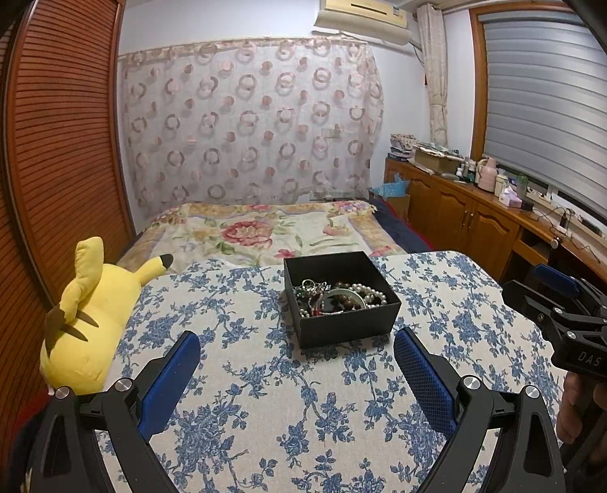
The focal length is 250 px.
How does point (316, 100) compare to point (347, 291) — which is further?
point (316, 100)

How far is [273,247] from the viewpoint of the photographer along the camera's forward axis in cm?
108.9

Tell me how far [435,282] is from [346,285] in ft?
0.605

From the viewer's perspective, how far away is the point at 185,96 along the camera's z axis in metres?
1.620

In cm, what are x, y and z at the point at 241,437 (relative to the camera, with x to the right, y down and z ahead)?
(-6.0, 18.5, 18.5)

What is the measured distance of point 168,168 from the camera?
6.099 feet

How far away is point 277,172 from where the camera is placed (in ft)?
6.976

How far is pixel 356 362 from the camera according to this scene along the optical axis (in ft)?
0.897

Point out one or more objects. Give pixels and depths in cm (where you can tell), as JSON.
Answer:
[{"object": "low wooden cabinet", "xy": [460, 210], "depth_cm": 143.1}, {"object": "air conditioner", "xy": [362, 11]}, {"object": "sheer curtain", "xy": [249, 121], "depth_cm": 186.7}, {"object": "grey blind", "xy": [548, 100]}, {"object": "bed", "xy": [266, 229], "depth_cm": 125.3}]

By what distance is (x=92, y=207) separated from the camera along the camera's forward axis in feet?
2.505

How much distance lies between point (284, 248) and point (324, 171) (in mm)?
1347

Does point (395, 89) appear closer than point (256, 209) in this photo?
No

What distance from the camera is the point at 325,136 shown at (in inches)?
80.86

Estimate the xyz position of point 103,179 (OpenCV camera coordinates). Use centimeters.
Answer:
(-91.5, -33.1, 84.7)

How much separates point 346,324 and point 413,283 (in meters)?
0.200

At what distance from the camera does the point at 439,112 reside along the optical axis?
1.760 m

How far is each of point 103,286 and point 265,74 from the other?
197.3cm

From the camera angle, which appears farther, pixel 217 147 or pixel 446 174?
pixel 217 147
